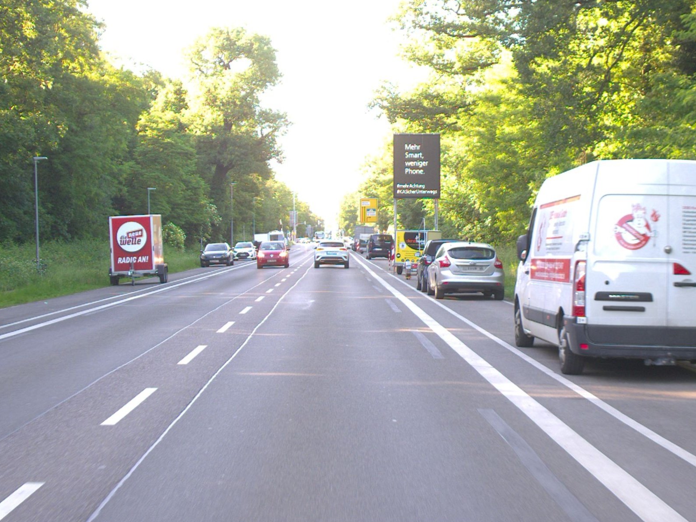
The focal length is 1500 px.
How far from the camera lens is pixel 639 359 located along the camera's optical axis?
16.2 metres

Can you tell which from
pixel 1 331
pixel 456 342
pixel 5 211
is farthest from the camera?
pixel 5 211

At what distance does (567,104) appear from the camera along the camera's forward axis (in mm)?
54459

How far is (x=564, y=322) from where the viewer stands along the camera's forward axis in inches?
704

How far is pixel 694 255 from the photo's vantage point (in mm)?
16221

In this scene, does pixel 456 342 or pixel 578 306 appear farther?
pixel 456 342

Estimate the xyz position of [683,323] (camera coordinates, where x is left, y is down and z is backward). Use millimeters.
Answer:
(-3622, 665, -16181)

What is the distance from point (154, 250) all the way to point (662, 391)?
40.8m

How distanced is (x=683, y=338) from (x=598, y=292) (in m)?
1.03

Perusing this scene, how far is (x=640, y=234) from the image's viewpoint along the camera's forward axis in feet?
53.2

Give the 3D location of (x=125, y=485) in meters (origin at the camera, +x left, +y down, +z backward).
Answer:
(1.38, 1.39, -9.33)

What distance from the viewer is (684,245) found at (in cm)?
1617

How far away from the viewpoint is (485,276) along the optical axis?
37729mm

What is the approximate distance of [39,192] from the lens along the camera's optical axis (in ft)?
258

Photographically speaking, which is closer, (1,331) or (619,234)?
(619,234)

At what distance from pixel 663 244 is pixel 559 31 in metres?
32.5

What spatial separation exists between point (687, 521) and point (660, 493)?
3.25 ft

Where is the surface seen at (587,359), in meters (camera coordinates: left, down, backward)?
(-2.68, 1.09, -16.77)

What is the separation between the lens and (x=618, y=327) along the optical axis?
1622cm

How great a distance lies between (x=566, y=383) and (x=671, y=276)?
63.8 inches

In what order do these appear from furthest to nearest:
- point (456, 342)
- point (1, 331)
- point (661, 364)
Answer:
point (1, 331)
point (456, 342)
point (661, 364)

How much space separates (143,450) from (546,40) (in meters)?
38.9
